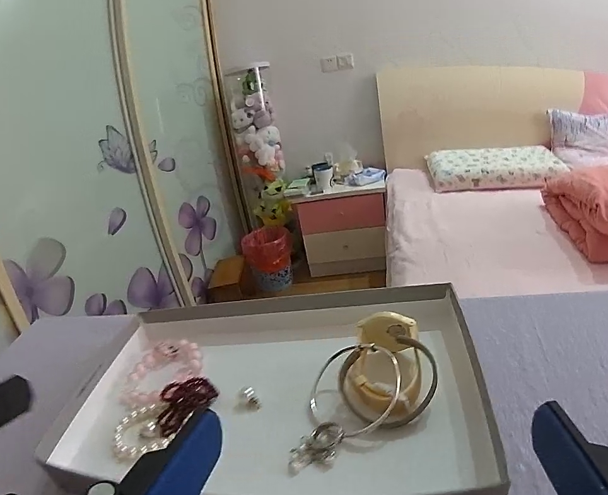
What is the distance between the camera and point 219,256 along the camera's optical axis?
6.670ft

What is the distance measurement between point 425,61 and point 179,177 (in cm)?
137.5

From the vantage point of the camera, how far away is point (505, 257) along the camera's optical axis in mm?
1014

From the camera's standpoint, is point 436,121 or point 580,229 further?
point 436,121

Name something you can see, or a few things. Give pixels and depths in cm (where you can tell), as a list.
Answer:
- silver hoop bangles (376, 394)
- gold-coloured watch (386, 334): 28.4 cm

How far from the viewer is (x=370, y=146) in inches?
82.79

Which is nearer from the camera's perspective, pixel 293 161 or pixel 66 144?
pixel 66 144

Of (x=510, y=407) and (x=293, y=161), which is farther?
(x=293, y=161)

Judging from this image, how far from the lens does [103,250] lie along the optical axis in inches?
48.12

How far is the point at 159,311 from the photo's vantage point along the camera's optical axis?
0.389 metres

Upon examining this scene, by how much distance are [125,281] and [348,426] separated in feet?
4.213

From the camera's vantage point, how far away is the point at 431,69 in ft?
5.994

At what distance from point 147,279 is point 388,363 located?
1364mm

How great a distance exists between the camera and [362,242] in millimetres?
1959

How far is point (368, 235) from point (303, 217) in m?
0.336

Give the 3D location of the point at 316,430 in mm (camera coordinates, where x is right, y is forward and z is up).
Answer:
(5, 237, -119)

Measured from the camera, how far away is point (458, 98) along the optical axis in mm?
1841

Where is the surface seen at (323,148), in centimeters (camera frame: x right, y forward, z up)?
(9.9, 216.3, 55.9)
